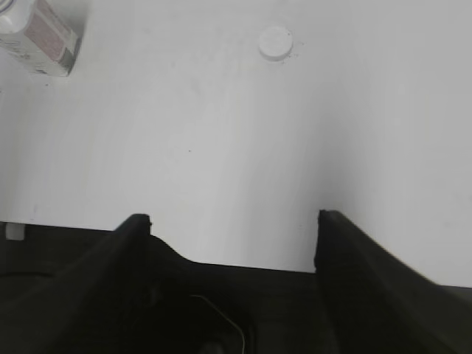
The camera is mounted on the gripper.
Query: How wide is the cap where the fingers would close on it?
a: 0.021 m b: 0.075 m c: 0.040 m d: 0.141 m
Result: c
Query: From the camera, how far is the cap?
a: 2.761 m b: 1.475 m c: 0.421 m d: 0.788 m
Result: c
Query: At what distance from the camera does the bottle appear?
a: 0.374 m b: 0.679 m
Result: a
